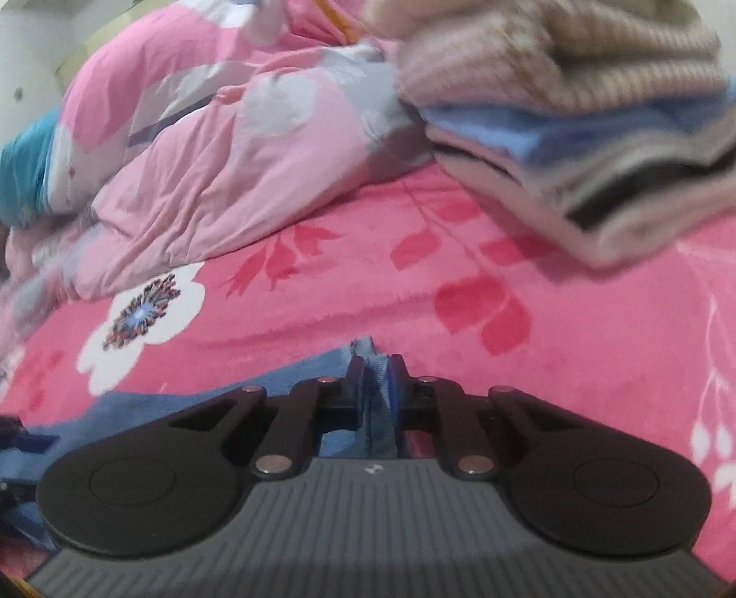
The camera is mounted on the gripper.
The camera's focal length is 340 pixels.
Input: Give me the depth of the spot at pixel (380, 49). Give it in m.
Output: 0.527 m
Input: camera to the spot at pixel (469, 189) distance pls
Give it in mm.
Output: 324 mm
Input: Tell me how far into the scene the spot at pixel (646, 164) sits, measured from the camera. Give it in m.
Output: 0.144 m
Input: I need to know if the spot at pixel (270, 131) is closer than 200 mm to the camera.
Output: No
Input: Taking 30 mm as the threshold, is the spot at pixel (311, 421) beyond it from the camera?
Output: Yes
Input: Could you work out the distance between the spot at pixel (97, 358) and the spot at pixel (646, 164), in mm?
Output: 544 mm
